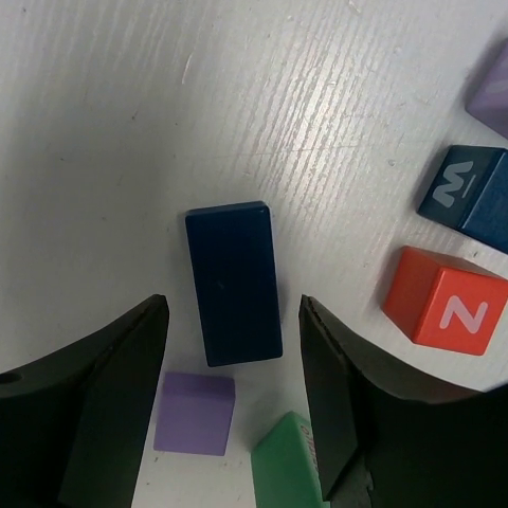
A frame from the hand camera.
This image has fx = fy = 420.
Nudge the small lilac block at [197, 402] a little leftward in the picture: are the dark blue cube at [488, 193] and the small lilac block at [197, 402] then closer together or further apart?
further apart
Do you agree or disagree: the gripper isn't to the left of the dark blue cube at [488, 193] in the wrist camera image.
disagree
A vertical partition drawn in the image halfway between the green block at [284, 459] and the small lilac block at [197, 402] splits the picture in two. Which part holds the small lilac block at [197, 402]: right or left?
left
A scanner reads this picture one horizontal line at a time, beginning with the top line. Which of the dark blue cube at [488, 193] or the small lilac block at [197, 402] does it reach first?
the dark blue cube
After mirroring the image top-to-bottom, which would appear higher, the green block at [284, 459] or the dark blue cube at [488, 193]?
the green block
